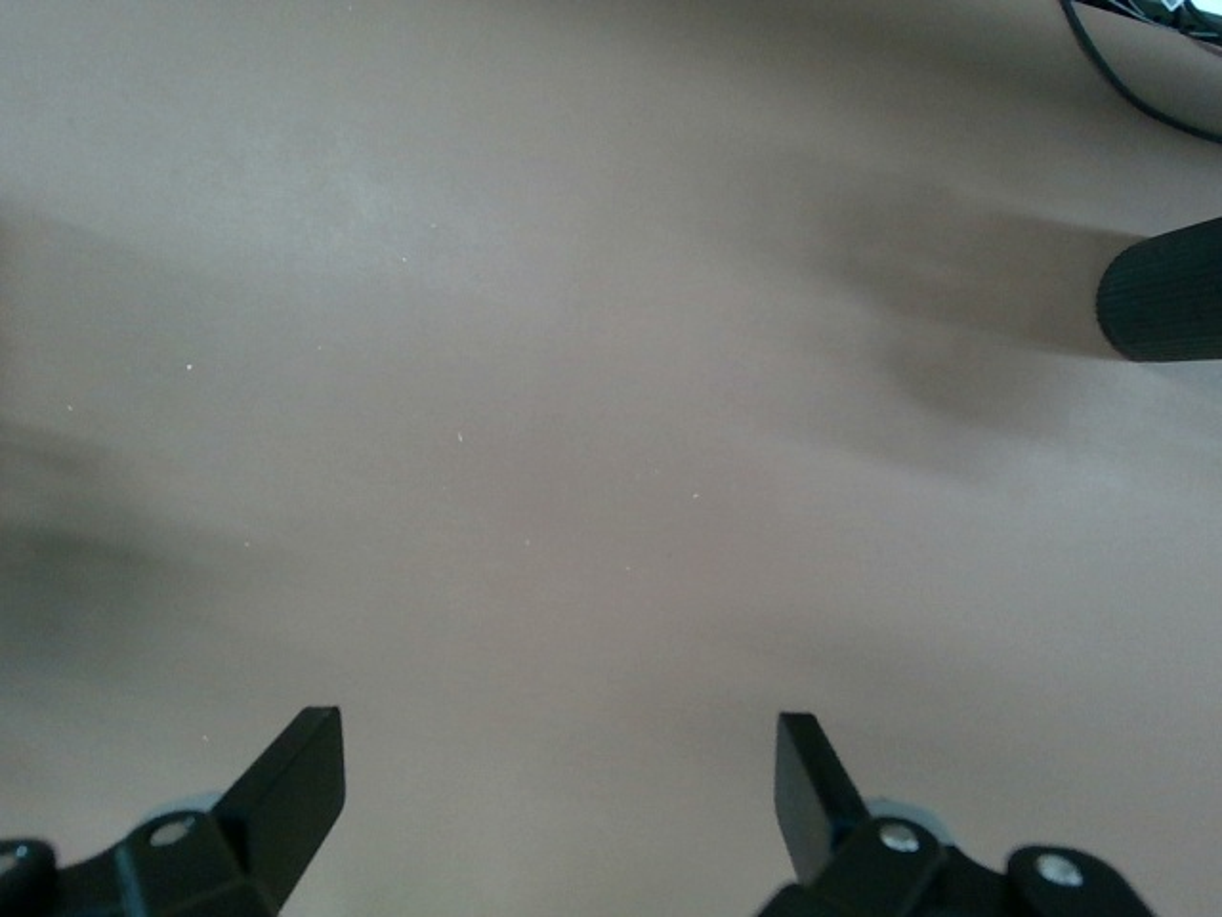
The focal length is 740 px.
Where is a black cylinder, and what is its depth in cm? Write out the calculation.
Location: (1159, 291)
Edges: (1158, 237), (1158, 360)
Apparent size = 360 - 237 = 123 px
Real size ≈ 8.7 cm
Depth = focal length · real size / apparent size = 740 · 8.7 / 123 = 52.3 cm
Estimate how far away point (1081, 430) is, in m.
0.58
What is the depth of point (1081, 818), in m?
0.62
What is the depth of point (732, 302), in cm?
57.3
